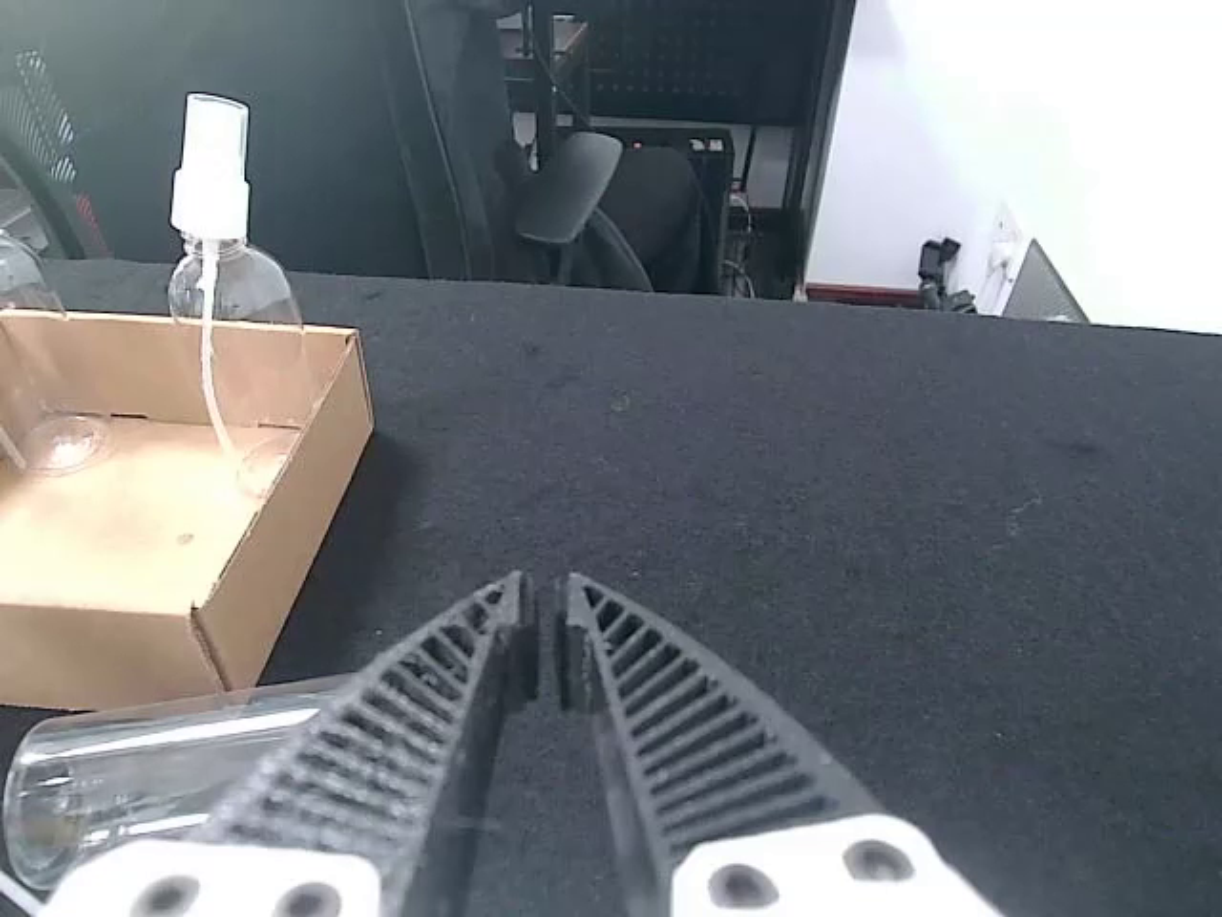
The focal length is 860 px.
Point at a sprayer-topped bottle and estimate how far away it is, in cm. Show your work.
Pixel: (231, 291)
Edges: (170, 309), (284, 279)
Size in the image = √((284 - 170)² + (309 - 279)²) = 118 px
True size ≈ 4.0 cm
Distance from the camera = focal length × true size / size in the image = 860 × 4.0 / 118 = 29.2 cm
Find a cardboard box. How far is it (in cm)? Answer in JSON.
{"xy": [149, 577], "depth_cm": 30.1}
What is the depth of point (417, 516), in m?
0.33
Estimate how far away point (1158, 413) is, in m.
0.37
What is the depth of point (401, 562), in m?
0.31
